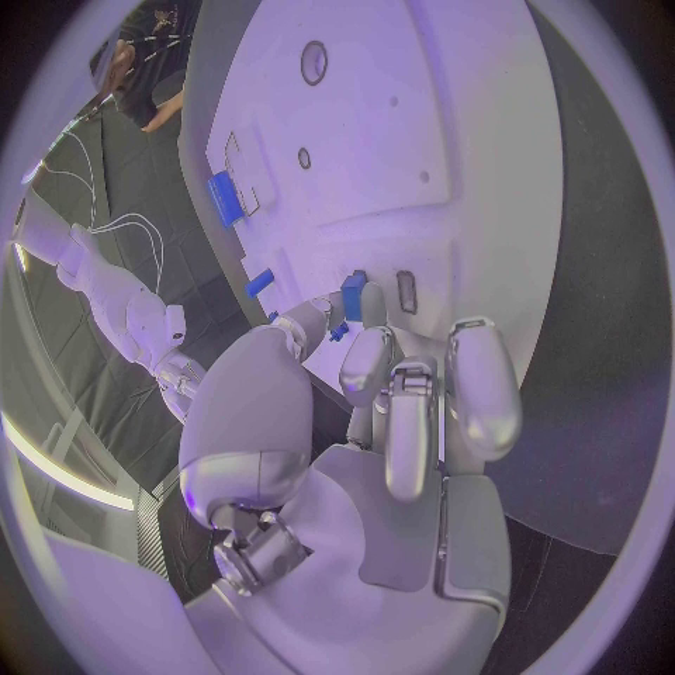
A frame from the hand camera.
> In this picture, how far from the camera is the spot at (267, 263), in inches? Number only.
9
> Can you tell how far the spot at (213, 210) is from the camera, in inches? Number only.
14
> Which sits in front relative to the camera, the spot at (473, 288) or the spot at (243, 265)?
spot at (473, 288)
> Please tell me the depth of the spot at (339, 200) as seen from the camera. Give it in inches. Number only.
4
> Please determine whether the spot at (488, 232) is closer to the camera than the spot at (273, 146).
Yes
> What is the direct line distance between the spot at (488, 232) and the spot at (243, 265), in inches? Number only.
14
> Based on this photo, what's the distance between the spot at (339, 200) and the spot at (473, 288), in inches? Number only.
4
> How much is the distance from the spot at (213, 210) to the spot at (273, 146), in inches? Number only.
14
